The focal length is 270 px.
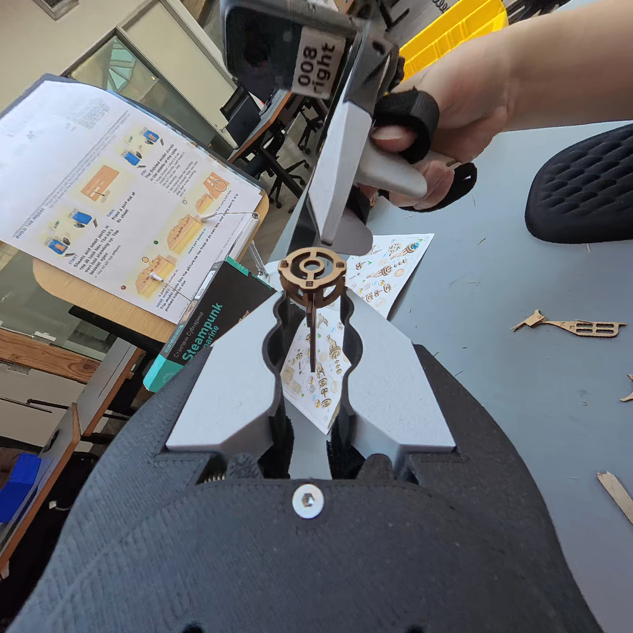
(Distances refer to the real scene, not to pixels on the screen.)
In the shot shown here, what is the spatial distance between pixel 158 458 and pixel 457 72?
228 millimetres

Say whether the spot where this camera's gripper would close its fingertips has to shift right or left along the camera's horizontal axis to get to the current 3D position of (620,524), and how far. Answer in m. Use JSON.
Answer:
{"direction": "right", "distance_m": 0.183}

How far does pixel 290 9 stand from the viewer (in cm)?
16.1

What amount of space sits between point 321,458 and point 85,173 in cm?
53.0

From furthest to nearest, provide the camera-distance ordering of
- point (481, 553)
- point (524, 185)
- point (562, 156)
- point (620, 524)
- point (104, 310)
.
point (104, 310) > point (524, 185) > point (562, 156) > point (620, 524) > point (481, 553)

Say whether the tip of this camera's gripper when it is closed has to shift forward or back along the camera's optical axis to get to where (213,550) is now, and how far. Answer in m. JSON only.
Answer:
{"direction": "back", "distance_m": 0.108}

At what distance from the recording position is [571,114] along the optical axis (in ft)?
0.58

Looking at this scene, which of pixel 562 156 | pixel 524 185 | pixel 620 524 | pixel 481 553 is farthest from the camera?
pixel 524 185

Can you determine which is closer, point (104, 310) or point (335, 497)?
point (335, 497)

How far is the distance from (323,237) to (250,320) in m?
0.05

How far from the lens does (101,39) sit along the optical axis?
3243 millimetres

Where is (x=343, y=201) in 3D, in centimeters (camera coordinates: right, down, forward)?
(1.1, -4.9, 11.5)

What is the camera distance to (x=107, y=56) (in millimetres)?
3397

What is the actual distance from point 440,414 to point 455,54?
204 mm

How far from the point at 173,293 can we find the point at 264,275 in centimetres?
24.8

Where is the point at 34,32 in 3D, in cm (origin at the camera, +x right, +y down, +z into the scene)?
(-303.4, -305.9, 286.0)

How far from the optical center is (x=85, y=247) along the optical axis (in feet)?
1.28

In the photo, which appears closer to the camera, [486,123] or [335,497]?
[335,497]

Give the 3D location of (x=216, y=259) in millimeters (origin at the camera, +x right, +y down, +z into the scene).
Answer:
(-172, -97, 457)

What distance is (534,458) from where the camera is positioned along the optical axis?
0.20m

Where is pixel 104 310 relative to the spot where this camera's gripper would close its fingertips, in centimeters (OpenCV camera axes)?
(-31.2, 0.6, 23.9)

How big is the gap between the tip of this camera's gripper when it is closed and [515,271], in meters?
0.24

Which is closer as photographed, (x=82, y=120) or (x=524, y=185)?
(x=524, y=185)

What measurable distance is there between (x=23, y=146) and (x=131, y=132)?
0.15 meters

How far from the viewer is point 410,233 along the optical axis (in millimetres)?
402

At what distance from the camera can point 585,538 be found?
16.5cm

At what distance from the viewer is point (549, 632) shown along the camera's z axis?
0.120ft
